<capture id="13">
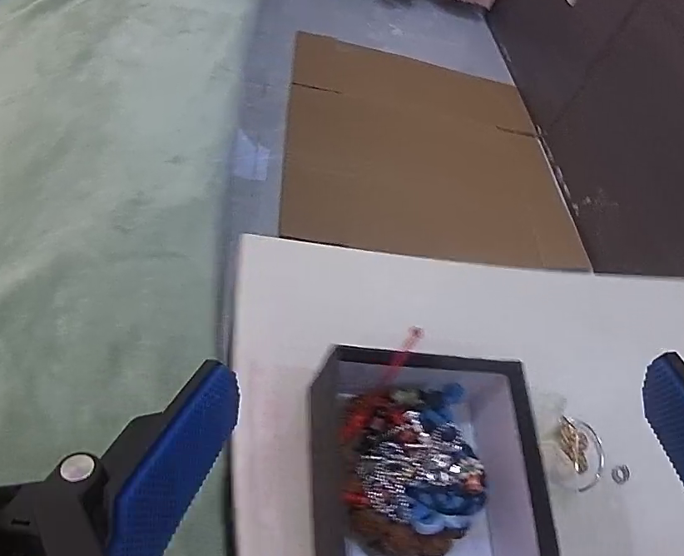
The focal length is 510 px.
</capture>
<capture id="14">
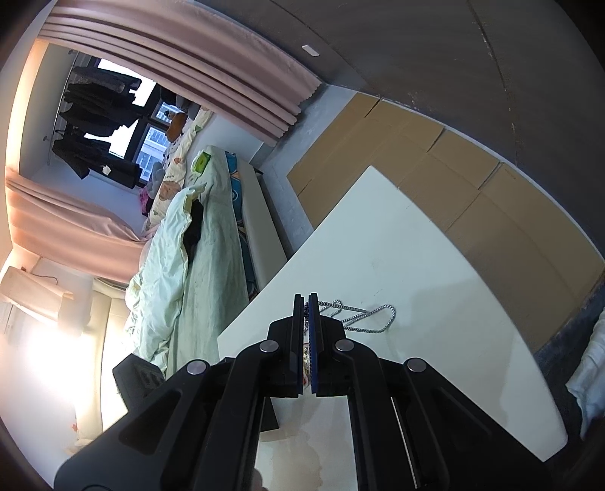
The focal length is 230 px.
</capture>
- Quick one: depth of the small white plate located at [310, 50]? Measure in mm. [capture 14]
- About 920 millimeters.
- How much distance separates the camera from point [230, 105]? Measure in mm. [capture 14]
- I'd say 1284 millimeters.
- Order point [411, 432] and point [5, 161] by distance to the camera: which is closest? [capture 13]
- point [411, 432]
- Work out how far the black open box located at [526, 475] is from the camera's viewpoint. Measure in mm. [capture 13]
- It's roughly 239 millimeters from the lens.
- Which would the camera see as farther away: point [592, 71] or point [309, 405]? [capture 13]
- I'd go with point [592, 71].
